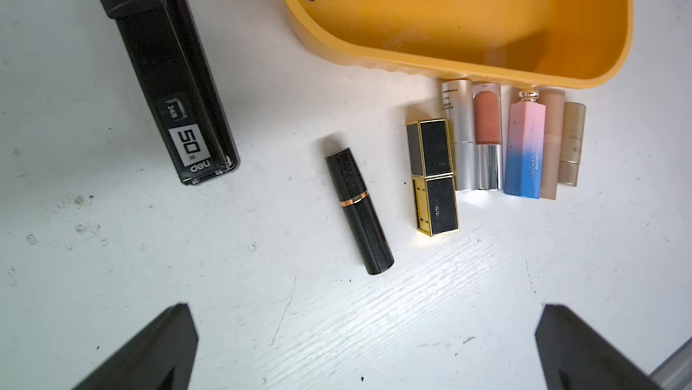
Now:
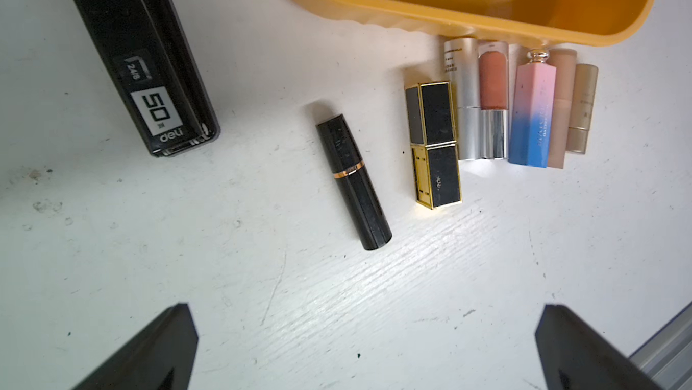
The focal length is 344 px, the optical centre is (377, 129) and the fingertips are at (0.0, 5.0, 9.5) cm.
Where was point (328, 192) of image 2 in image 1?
[335, 219]
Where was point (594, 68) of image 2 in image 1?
[582, 106]
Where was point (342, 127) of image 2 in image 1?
[349, 160]
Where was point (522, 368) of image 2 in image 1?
out of view
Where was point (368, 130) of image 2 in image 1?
[372, 162]
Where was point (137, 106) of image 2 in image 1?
[173, 140]
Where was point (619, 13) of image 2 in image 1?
[599, 59]
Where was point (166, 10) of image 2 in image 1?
[199, 58]
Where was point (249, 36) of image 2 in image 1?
[268, 79]
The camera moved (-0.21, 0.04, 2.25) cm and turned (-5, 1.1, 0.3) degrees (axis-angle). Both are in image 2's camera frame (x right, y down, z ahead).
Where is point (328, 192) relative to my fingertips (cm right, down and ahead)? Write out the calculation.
Match in image 1: (335, 219)
Lens distortion: small
With the camera's turn undone = (335, 219) rotated by (5, -1.1, -0.3) degrees = (330, 188)
Shift in y = 188 - 192 = -4 px, too small to triangulate
Estimated depth ~ 21.6 cm
Right of the camera ~ -3.1 cm
Down from the camera ~ 3.7 cm
From the fingertips = (right, down, depth) - fingertips = (-3.1, 3.7, 21.6) - (0.0, 5.0, 9.5) = (-3.1, -1.3, 12.1) cm
Between the fingers? no
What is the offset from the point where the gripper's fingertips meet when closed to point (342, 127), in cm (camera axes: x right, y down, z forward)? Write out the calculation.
Match in image 1: (349, 160)
Lens distortion: small
With the camera's turn undone = (349, 160) rotated by (5, -1.1, -0.3) degrees = (343, 130)
Shift in y = 130 - 127 = 3 px, too small to triangulate
Estimated depth ~ 20.1 cm
Right of the camera = (x - centre x) * depth / focal length = (342 - 377) * 20.1 / 344 = -2.0 cm
Down from the camera = (y - centre y) * depth / focal length = (127 - 129) * 20.1 / 344 = -0.1 cm
From the fingertips = (right, down, depth) - fingertips = (-2.0, -0.1, 20.1) - (0.0, 5.0, 9.5) = (-2.0, -5.1, 10.6) cm
Between the fingers? no
